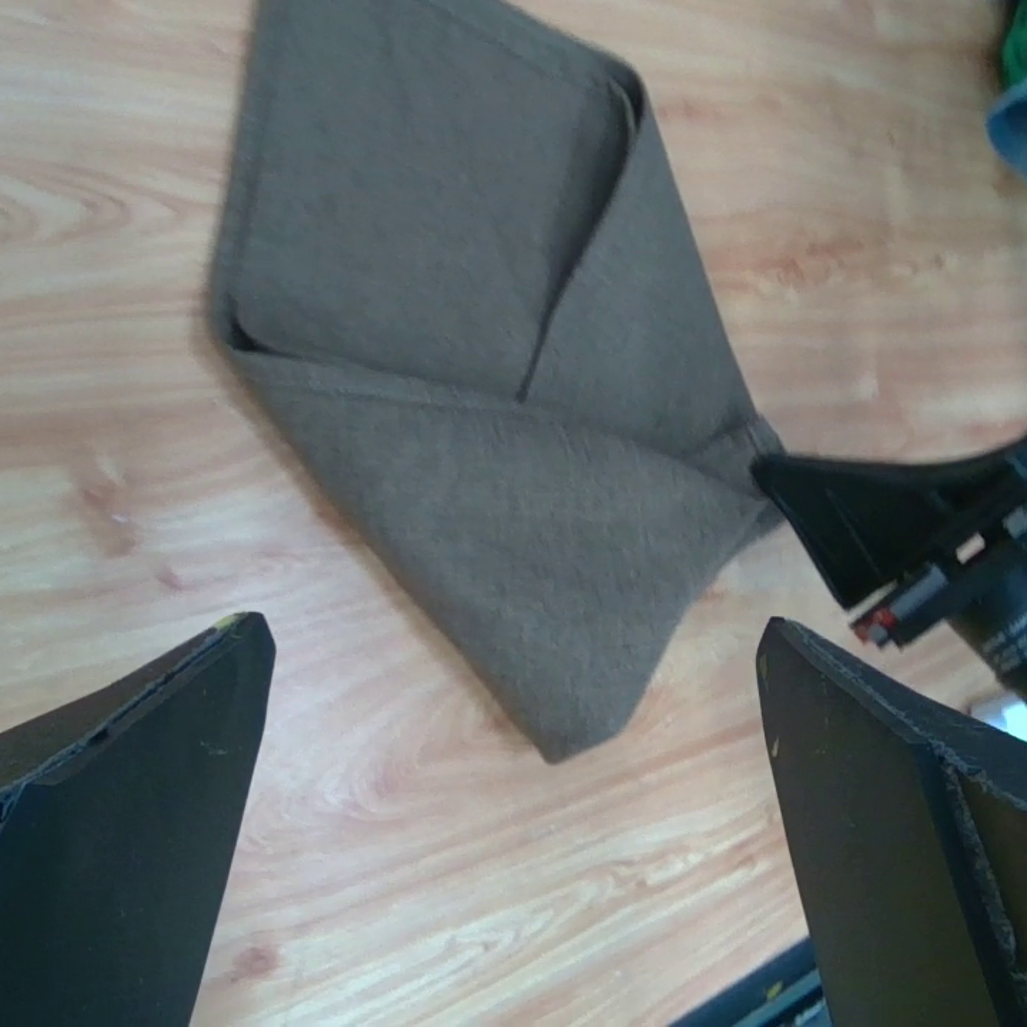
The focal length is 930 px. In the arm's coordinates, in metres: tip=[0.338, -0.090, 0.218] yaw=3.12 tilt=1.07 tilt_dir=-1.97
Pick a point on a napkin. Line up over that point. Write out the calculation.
Napkin: pixel (494, 405)
Where the gripper would land: (183, 614)
Error right in the picture ~ 0.120 m
Error up in the picture ~ 0.087 m
Picture right, in the arm's axes = (cos(yaw), sin(yaw)) = (cos(3.12), sin(3.12)) = (-1.000, 0.022)
Picture up, in the arm's axes = (-sin(yaw), cos(yaw)) = (-0.022, -1.000)
Move = error right * picture right + error up * picture up = 0.120 * (-1.000, 0.022) + 0.087 * (-0.022, -1.000) = (-0.122, -0.084) m
Target = tip + move = (0.338, -0.090) + (-0.122, -0.084) = (0.216, -0.174) m
Distance to move = sqrt((-0.122)**2 + (-0.084)**2) = 0.148 m
Already lined up (within 0.02 m)? 0.148 >= 0.02, so no
